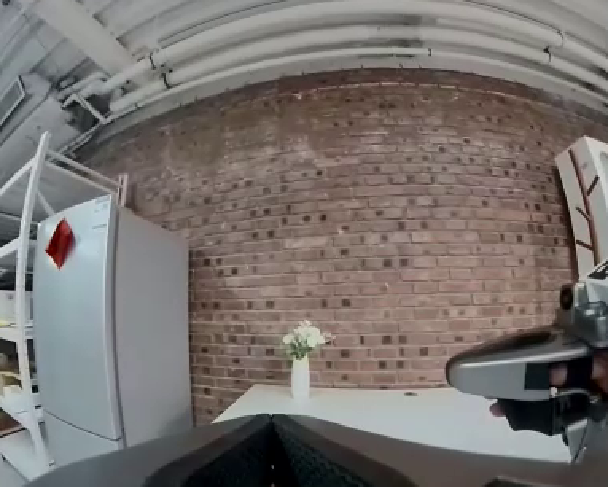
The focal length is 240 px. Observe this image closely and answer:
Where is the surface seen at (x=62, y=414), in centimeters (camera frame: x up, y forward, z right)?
(-62.3, 50.4, -94.6)

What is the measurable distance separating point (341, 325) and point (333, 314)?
6.5cm

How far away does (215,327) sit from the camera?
1152mm

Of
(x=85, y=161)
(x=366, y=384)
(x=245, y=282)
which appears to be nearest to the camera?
(x=366, y=384)

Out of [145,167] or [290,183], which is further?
[145,167]

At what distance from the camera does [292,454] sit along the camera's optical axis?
7.4 cm

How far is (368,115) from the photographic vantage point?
1350 millimetres

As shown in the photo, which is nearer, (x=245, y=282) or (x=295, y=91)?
(x=245, y=282)

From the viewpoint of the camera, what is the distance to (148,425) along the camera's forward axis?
65.9cm

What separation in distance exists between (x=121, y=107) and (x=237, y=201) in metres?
1.168

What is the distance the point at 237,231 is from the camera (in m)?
1.261

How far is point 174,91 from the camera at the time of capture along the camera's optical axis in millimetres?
1364

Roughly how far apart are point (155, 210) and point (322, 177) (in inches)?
40.72

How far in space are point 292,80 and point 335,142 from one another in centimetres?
58.0

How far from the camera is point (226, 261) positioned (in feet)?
4.034

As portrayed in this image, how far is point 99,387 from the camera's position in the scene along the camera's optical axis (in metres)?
0.525

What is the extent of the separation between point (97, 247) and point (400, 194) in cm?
131.4

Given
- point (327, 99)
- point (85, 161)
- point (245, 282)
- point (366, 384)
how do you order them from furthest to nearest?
point (85, 161) > point (327, 99) > point (245, 282) > point (366, 384)

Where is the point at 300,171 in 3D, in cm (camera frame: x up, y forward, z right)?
(38.7, 130.1, -1.7)

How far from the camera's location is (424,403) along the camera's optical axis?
79.5cm

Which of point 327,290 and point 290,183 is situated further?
point 290,183

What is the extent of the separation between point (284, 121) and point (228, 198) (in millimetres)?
559

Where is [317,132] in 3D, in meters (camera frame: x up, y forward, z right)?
(0.622, 1.351, 0.083)
